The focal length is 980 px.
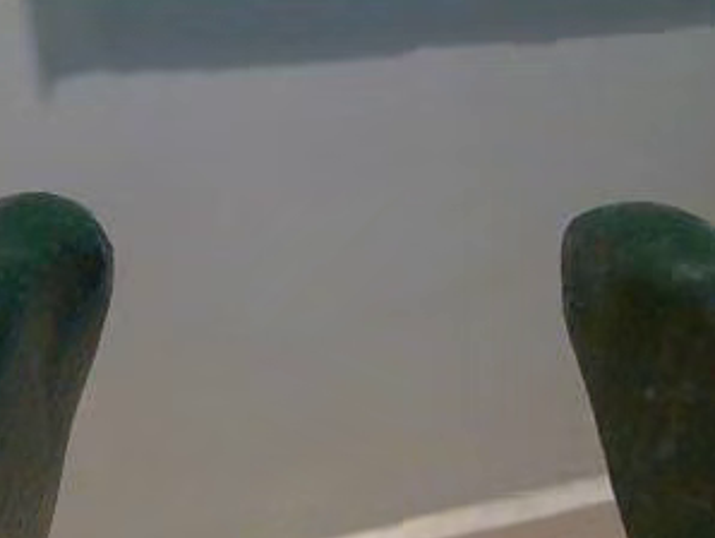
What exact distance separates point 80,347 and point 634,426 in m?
0.052

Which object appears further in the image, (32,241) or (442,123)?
(442,123)

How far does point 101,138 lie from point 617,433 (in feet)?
1.244

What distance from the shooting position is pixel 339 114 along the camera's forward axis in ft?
1.543

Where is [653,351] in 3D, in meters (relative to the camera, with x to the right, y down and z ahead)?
(0.025, 0.007, 0.086)

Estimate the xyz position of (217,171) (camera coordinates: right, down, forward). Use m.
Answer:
(-0.069, -0.048, 0.476)

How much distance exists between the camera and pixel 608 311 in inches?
3.72

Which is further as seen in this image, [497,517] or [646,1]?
[497,517]

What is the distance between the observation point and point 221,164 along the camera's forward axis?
1.555 ft

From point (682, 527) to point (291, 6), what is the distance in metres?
0.361

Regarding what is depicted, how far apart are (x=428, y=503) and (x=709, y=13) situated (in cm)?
48.3

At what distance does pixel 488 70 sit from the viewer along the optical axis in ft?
1.568

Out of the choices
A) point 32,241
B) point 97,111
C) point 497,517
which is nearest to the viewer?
point 32,241

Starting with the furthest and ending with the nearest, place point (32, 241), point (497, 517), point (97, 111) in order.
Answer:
point (497, 517)
point (97, 111)
point (32, 241)

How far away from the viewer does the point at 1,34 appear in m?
0.382

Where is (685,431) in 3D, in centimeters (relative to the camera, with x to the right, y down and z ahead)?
(2.5, 1.2, 8.0)

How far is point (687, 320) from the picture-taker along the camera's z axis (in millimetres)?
80

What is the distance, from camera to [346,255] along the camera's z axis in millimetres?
555

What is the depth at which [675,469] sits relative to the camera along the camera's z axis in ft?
0.270

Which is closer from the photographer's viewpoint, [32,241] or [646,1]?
[32,241]

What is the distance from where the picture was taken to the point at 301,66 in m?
0.440

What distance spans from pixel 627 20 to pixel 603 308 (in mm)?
416

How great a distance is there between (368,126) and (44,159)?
0.159m
